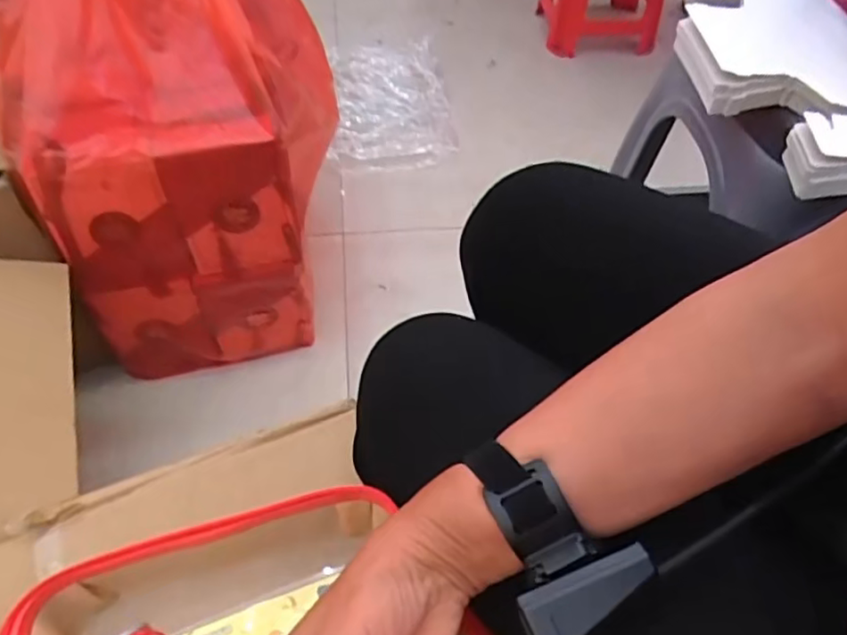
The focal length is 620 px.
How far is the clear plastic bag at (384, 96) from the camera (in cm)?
126.8
